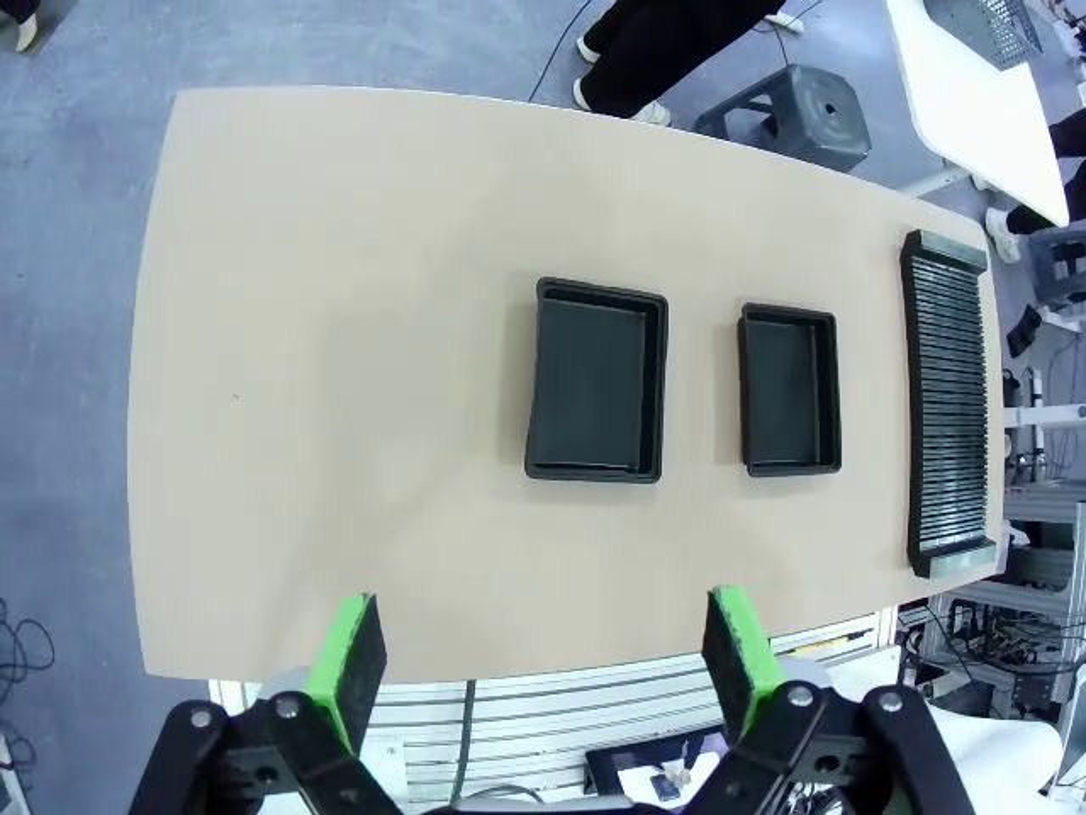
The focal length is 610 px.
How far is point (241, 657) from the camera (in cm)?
50.4
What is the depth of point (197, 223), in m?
0.50
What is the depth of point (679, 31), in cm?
118.5
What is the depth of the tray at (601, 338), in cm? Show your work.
Real span ≈ 12.8 cm
Edge pixels: (535, 378), (662, 384)
Apparent span = √((662 − 535)² + (384 − 378)²) = 127 px
Depth = focal length × real span ÷ apparent span = 610 × 12.8 ÷ 127 = 61.5 cm
